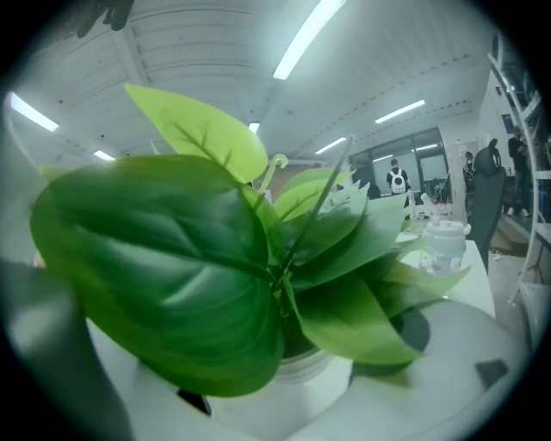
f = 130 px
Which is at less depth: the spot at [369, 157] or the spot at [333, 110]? Between the spot at [369, 157] and the spot at [333, 110], the one closer to the camera is the spot at [333, 110].
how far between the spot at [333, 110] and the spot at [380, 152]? The 3D distance between the spot at [333, 110] and the spot at [380, 152] comes to 8.6ft.
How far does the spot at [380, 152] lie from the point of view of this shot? In this image, the depth of the spot at [380, 152] is roughly 11.3ft.
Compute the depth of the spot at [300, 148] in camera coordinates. By my estimate, the spot at [300, 148] is 13.8ft from the camera.
